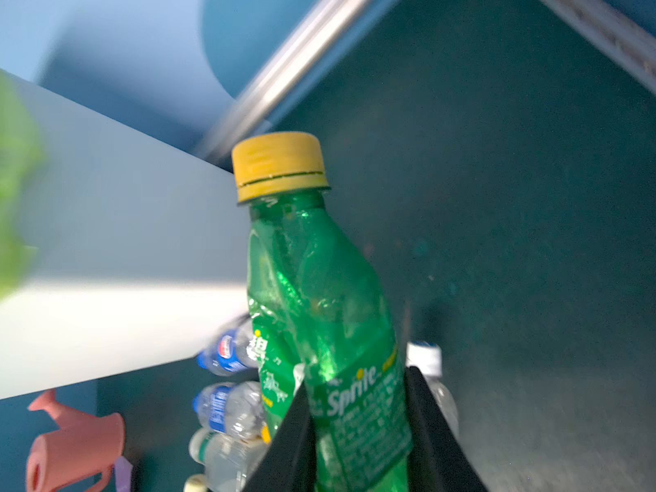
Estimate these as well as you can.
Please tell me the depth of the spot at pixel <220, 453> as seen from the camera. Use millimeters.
376

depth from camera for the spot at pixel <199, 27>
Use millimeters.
354

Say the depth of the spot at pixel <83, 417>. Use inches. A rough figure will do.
25

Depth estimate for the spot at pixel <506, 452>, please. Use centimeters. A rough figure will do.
24

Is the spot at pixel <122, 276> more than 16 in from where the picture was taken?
no

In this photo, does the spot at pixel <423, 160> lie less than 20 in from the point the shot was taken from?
yes

